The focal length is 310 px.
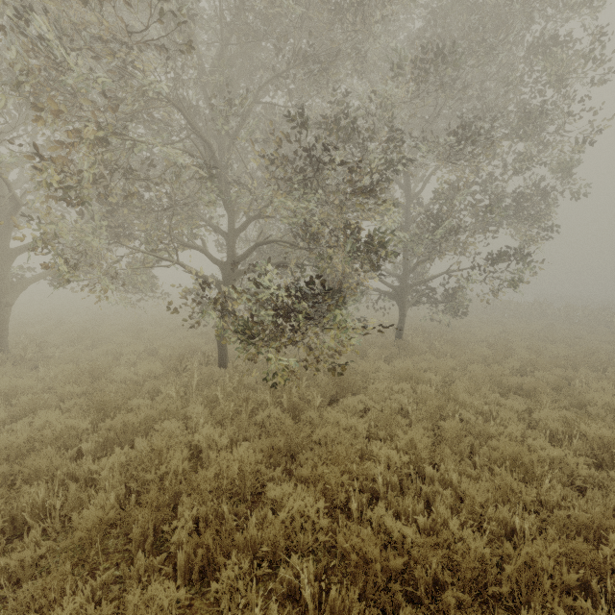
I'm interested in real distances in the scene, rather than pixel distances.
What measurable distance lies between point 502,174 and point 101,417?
42.3ft

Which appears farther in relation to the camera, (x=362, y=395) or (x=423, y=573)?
(x=362, y=395)

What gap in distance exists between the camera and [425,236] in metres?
9.34

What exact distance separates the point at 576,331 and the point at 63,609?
81.0 feet

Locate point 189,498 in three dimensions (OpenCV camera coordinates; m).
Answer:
(-1.47, 2.38, 3.84)

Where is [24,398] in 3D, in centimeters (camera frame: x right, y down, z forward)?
(-588, 189, 639)

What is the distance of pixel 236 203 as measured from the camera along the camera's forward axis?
9211 mm

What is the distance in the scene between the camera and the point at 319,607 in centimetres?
298

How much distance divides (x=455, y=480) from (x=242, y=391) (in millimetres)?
4776

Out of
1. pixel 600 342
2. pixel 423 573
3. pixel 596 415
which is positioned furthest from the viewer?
pixel 600 342

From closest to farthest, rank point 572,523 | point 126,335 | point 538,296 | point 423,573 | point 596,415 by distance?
point 423,573 → point 572,523 → point 596,415 → point 126,335 → point 538,296

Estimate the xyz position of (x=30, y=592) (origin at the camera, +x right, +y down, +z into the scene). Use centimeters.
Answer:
(-256, 263, 284)

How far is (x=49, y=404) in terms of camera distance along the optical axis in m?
6.35

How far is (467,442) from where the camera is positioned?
5781 mm

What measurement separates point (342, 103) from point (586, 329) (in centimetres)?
2270

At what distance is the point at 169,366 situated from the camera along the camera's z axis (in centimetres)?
880

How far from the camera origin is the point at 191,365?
8.41 m

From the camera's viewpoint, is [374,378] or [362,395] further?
[374,378]

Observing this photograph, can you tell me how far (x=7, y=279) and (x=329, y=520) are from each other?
1086cm

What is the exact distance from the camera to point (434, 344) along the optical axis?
13.3 metres

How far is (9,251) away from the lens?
868 centimetres

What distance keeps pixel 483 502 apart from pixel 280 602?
274 cm

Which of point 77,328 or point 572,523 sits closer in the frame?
point 572,523
